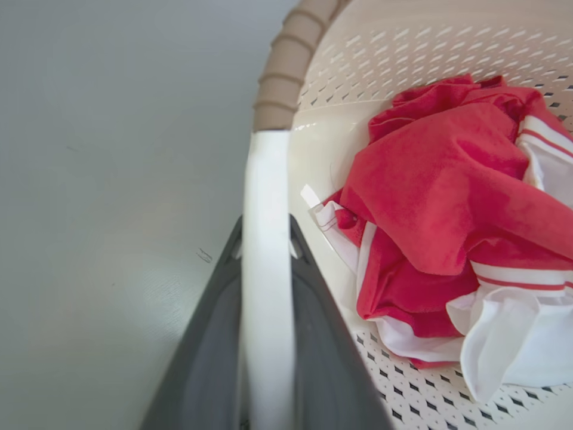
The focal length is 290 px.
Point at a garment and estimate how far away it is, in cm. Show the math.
Pixel: (476, 214)
Edge pixels: (410, 89), (543, 385)
Size in the image = sqrt((543 - 410)**2 + (385 - 89)**2) = 325 px
Real size ~ 18.2 cm
Distance from the camera = focal length * real size / size in the image = 290 * 18.2 / 325 = 16.2 cm
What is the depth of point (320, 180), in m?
0.20
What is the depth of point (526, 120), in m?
0.15
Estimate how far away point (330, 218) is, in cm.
19.3
